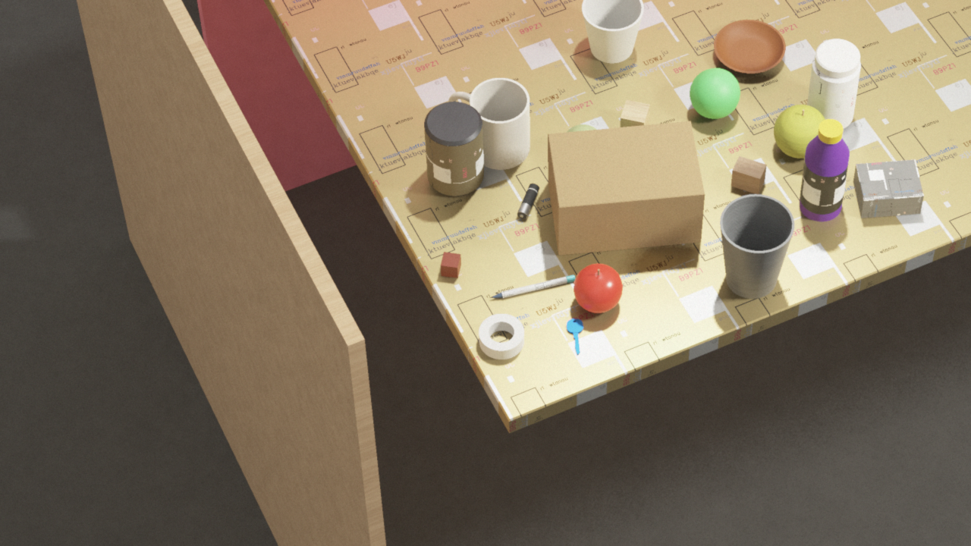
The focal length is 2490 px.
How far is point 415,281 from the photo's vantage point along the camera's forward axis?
13.799ft

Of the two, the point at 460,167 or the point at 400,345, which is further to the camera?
the point at 400,345

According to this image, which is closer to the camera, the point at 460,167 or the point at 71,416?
the point at 460,167

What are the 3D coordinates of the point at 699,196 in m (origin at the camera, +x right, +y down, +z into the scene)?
(0.266, -0.096, 3.097)

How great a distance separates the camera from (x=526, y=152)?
325.3 centimetres

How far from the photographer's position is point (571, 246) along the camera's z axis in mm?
3154

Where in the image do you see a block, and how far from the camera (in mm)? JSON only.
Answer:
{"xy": [450, 265], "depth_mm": 3134}

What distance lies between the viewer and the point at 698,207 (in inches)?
122.64

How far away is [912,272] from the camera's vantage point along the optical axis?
4.195m

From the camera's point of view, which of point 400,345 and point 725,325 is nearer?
point 725,325

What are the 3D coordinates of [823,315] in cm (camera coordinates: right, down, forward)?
(56.2, 7.0, 414.7)

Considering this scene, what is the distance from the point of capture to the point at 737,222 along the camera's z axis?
10.168 feet

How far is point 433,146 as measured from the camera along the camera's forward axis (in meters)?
3.157

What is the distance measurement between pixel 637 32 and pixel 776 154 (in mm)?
257

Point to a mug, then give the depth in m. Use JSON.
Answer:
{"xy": [501, 120], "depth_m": 3.287}

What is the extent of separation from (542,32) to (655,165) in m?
0.359

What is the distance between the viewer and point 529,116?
3.214 meters

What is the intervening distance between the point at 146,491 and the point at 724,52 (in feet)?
4.058

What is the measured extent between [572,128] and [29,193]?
1434 mm
